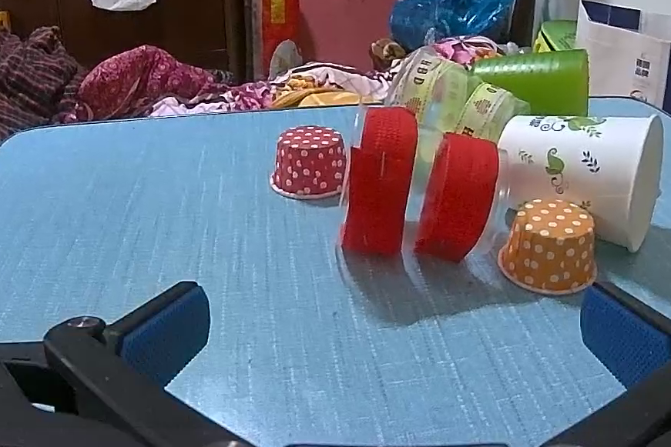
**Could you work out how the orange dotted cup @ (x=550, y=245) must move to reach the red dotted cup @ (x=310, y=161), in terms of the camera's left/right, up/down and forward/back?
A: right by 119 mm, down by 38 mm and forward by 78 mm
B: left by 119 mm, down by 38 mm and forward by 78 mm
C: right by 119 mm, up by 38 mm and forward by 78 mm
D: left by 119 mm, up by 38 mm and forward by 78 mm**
D: left by 119 mm, up by 38 mm and forward by 78 mm

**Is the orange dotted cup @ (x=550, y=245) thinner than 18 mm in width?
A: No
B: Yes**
A: No

